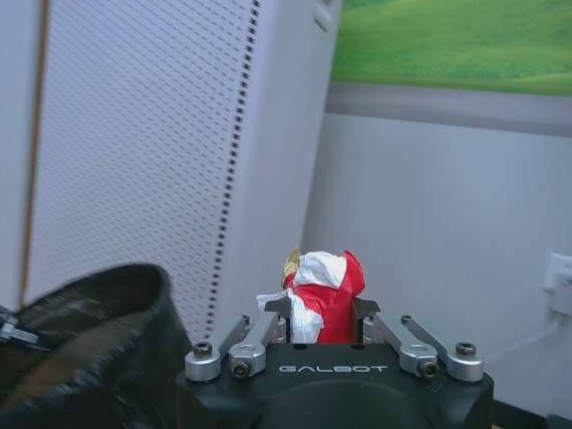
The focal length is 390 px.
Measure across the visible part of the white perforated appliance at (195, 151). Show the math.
Actual size ≈ 59.2 cm
Edges: (40, 138), (313, 161)
Size in pixels = √((313 - 40)² + (161 - 138)²) = 274 px
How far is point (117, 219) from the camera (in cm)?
74.7
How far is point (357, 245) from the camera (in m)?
1.060
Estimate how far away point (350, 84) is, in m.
1.045
